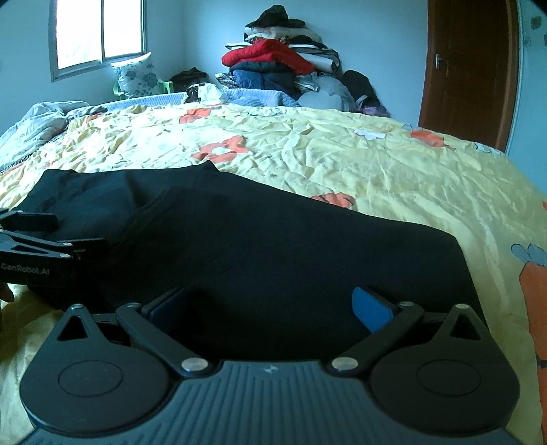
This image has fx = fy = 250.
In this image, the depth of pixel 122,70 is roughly 167.4 centimeters.
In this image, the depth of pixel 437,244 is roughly 16.8 centimeters.
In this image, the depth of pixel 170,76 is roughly 232.5 centimeters.
